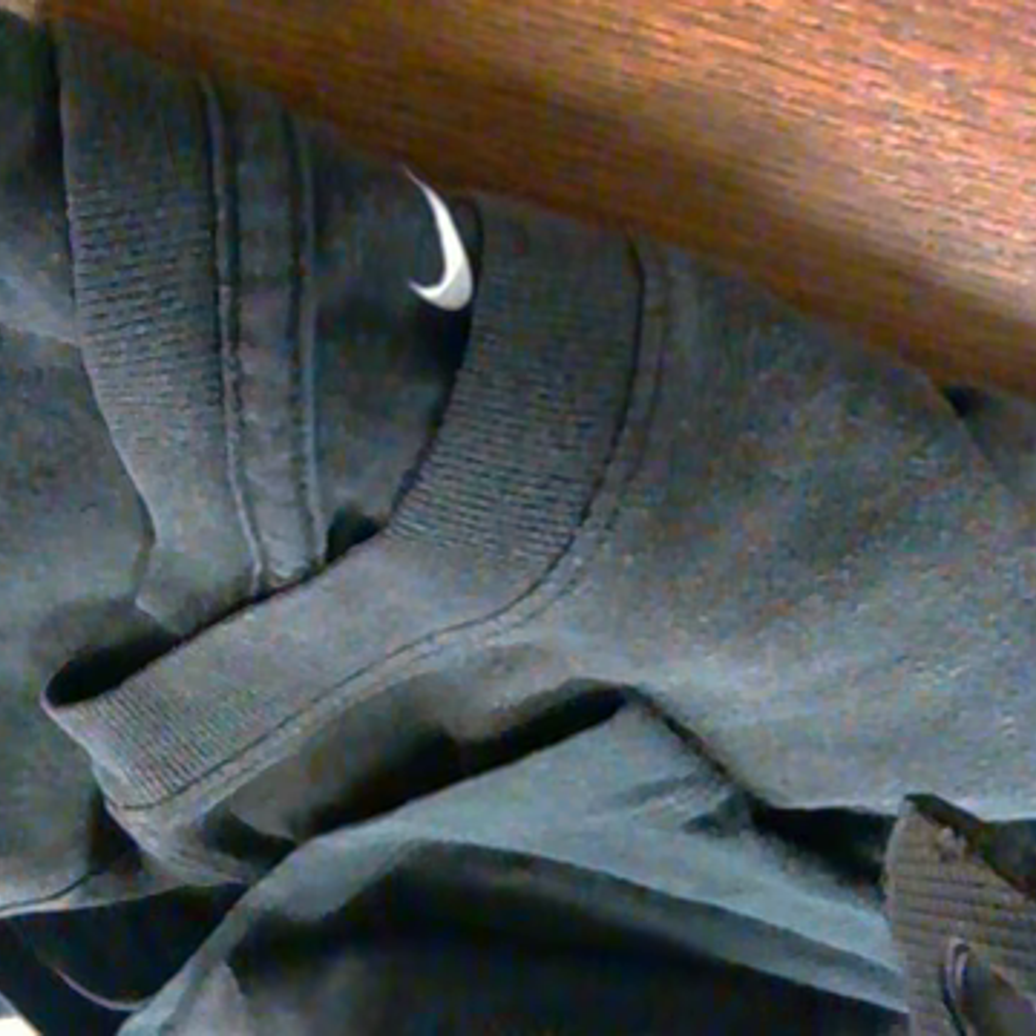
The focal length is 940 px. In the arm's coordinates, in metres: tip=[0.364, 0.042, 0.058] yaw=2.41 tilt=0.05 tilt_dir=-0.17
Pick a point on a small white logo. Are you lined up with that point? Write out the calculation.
Small white logo: pixel (453, 283)
Spot straight below the gripper: (445, 647)
Gap right in the picture: about 0.000 m
Gap up in the picture: about 0.048 m
Picture right, in the arm's axes = (cos(yaw), sin(yaw)) = (cos(2.41), sin(2.41)) = (-0.744, 0.668)
Picture up, in the arm's axes = (-sin(yaw), cos(yaw)) = (-0.668, -0.744)
Move = gap right * picture right + gap up * picture up = 0.000 * (-0.744, 0.668) + 0.048 * (-0.668, -0.744) = (-0.032, -0.036) m
Target = tip + move = (0.364, 0.042) + (-0.032, -0.036) = (0.332, 0.006) m
Length of the move = sqrt((-0.032)^2 + (-0.036)^2) = 0.048 m
Lined up (within 0.02 m)? 0.048 >= 0.02, so no
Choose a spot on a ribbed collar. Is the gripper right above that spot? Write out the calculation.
Ribbed collar: pixel (378, 576)
Spot straight below the gripper: (445, 647)
Gap right in the picture: about -0.009 m
Gap up in the picture: about 0.012 m
Picture right, in the arm's axes = (cos(yaw), sin(yaw)) = (cos(2.41), sin(2.41)) = (-0.744, 0.668)
Picture up, in the arm's axes = (-sin(yaw), cos(yaw)) = (-0.668, -0.744)
Move = gap right * picture right + gap up * picture up = -0.009 * (-0.744, 0.668) + 0.012 * (-0.668, -0.744) = (-0.001, -0.015) m
Target = tip + move = (0.364, 0.042) + (-0.001, -0.015) = (0.363, 0.027) m
Length of the move = sqrt((-0.001)^2 + (-0.015)^2) = 0.015 m
Lined up (within 0.02 m)? 0.015 < 0.02, so yes
